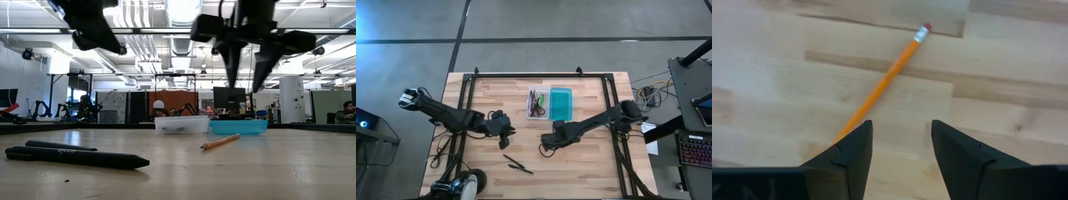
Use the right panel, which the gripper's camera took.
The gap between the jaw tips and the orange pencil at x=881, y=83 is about 8.6 centimetres.
